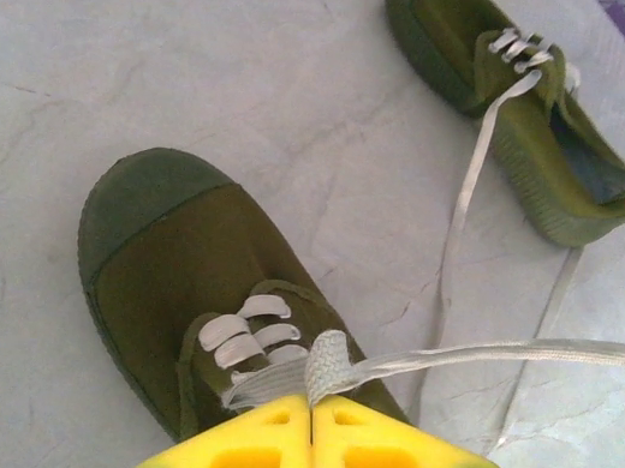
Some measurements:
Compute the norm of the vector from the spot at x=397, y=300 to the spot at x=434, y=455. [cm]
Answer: 23
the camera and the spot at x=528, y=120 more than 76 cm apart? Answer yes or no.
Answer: No.
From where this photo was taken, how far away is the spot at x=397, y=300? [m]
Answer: 0.30
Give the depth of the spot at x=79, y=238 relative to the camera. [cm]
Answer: 21
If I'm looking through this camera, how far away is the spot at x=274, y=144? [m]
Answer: 0.31
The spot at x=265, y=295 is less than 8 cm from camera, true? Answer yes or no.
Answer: No.
